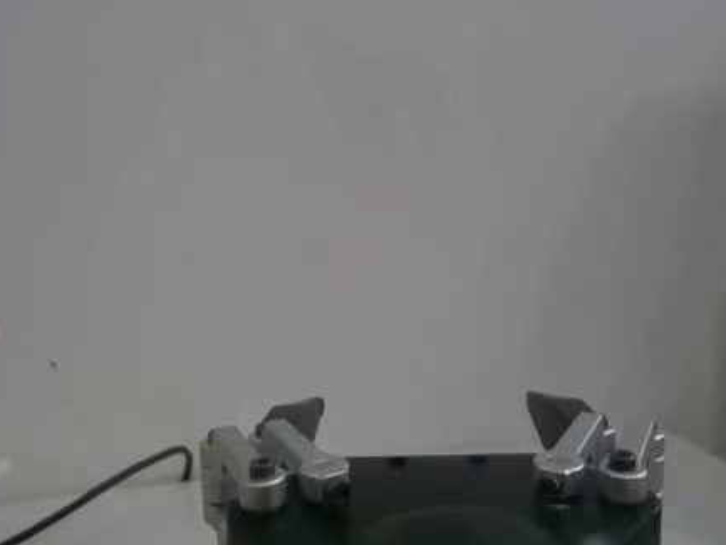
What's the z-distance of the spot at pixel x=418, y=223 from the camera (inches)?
23.3 in.
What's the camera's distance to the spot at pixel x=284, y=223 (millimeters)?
582 mm.
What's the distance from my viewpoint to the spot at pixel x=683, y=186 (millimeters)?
616 mm.
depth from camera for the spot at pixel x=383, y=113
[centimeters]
58.9 cm.
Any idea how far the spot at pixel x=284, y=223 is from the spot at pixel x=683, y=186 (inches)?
18.1 in.
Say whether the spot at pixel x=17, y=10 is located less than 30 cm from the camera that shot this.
No.
